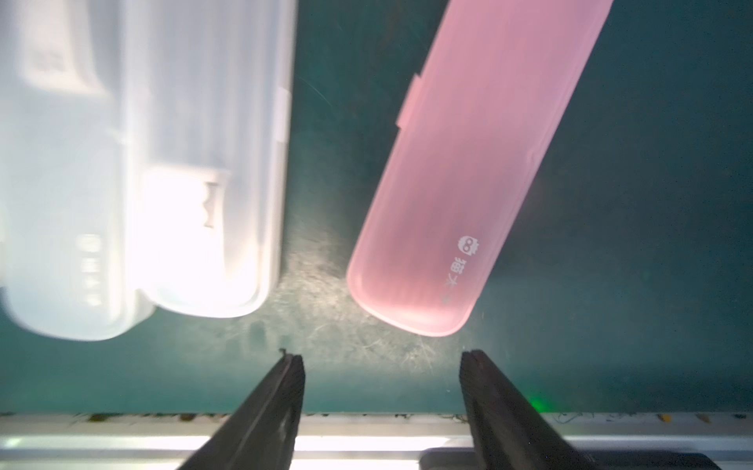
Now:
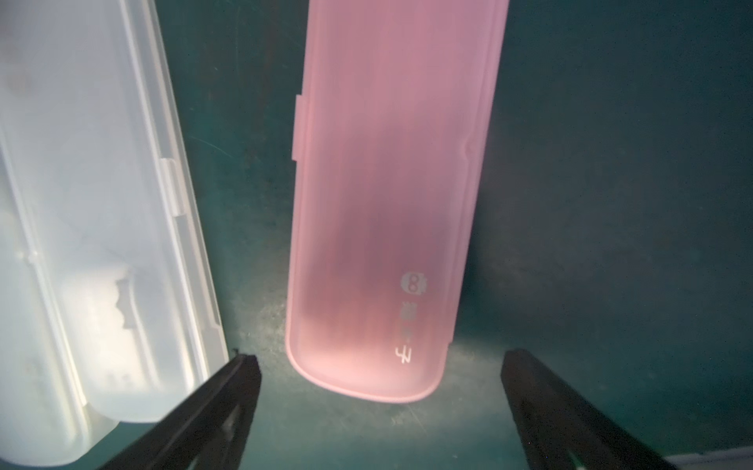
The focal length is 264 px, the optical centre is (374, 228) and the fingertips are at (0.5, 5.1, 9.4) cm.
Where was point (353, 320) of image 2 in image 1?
[412, 266]
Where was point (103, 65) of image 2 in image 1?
out of view
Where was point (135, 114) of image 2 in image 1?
[266, 42]
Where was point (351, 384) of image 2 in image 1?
[396, 315]
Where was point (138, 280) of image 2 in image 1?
[229, 187]
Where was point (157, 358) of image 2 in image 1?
[228, 260]
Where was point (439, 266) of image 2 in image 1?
[489, 237]
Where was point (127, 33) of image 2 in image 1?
out of view
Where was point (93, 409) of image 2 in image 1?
[143, 292]
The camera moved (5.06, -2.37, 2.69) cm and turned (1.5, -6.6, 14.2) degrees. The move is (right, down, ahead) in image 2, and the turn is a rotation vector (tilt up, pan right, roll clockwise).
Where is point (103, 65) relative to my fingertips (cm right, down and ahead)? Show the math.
Match in image 1: out of view, so can't triangulate
Depth: about 12.4 cm
Right of the camera: about -12.8 cm
Down from the camera: about -7.1 cm
Offset = (right, down, depth) - fingertips = (-12.8, -7.1, 12.4) - (0.5, 5.1, 9.4) = (-13.3, -12.2, 3.0) cm
Between the fingers? no
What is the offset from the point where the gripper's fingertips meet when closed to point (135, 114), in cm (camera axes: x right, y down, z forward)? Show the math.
Match in image 1: (266, 42)
Lens distortion: small
Corrected for the turn = (266, 42) rotated by (-1.5, 6.6, -14.2) degrees = (263, 87)
Parallax in x = 263 - 135 = 128 px
Pixels from centre = 263 - 374 = -111 px
Depth = (focal length * move right - pixels from centre * move ahead) / parallax = (264 * 5.06 - (-111) * 2.69) / 128 = (1335.84 - (-298.59)) / 128 = 1634.43 / 128 = 12.8 cm
Right of the camera: about -11.6 cm
Down from the camera: about -5.2 cm
Offset = (right, down, depth) - fingertips = (-11.6, -5.2, 12.8) - (0.5, 5.1, 9.4) = (-12.1, -10.3, 3.4) cm
Between the fingers? no
